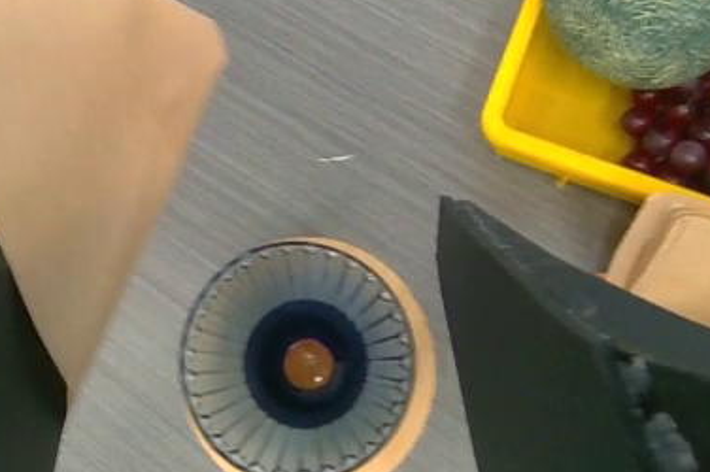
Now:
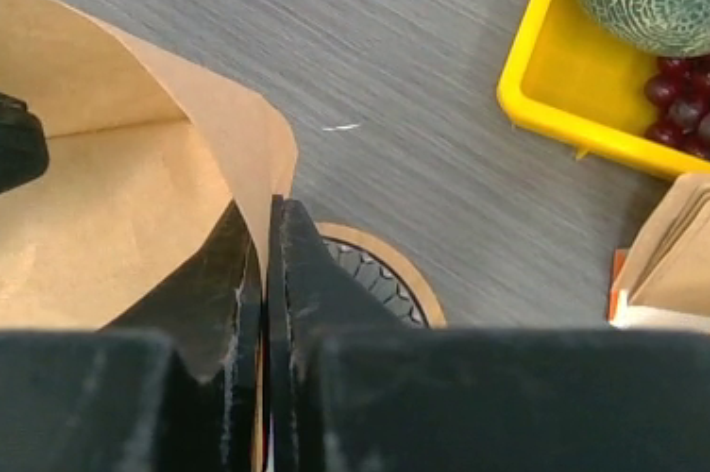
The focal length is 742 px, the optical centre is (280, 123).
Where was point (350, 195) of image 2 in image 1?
[344, 222]
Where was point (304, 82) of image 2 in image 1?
[301, 115]
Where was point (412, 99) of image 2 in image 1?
[403, 131]
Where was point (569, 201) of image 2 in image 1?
[552, 227]
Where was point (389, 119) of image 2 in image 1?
[381, 151]
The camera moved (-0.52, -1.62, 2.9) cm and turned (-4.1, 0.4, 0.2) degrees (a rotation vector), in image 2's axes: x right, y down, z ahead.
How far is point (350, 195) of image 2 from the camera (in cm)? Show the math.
In image 1: (344, 222)
Lens distortion: small
Without the rotation = (344, 222) rotated by (4.1, -0.4, -0.2) degrees = (339, 168)
Disparity in y = 168 - 195 = -27 px
Pixels from centre = 168 - 123 = 45 px
Depth = (focal length · move down - pixels from centre · move ahead) / disparity = (742 · (-1.62) - 45 · 2.9) / (-27) = (-1202.04 - 130.5) / (-27) = -1332.54 / (-27) = 49.4 cm
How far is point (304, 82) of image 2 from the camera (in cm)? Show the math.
In image 1: (301, 115)
Lens distortion: small
Without the rotation = (301, 115) rotated by (4.1, -0.4, -0.2) degrees = (296, 62)
Disparity in y = 62 - 82 = -20 px
Pixels from centre = 62 - 123 = -61 px
Depth = (focal length · move down - pixels from centre · move ahead) / disparity = (742 · (-1.62) - (-61) · 2.9) / (-20) = (-1202.04 - (-176.9)) / (-20) = -1025.14 / (-20) = 51.3 cm
